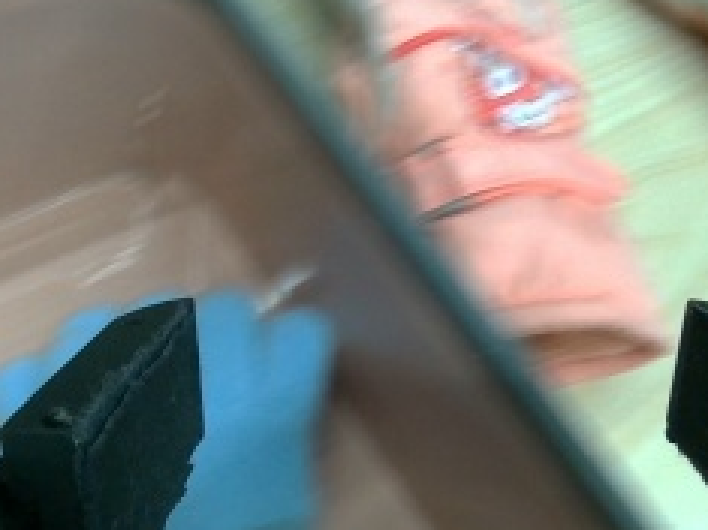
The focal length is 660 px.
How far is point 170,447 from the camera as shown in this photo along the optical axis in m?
0.086

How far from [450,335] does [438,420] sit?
3.0 centimetres

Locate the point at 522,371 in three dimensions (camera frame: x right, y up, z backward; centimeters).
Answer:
(3.3, -2.1, -12.4)

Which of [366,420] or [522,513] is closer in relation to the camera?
[522,513]

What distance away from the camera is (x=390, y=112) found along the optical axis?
0.209 meters

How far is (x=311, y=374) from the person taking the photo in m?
0.183

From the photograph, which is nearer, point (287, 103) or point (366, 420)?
point (287, 103)

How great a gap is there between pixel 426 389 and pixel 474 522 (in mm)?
39

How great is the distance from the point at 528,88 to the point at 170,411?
0.189 m

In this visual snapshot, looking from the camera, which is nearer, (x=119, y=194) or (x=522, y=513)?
(x=522, y=513)

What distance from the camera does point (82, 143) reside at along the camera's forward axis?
0.200 m

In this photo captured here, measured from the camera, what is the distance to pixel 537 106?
0.232 meters

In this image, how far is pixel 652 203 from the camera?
0.855 ft

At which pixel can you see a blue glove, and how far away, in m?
(248,435), 0.175 m

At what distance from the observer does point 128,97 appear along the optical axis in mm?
191

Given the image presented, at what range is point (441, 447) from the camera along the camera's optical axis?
16.2 centimetres

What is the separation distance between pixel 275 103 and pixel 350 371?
7.8 centimetres

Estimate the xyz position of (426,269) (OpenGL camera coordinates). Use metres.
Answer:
(0.015, -0.001, -0.134)
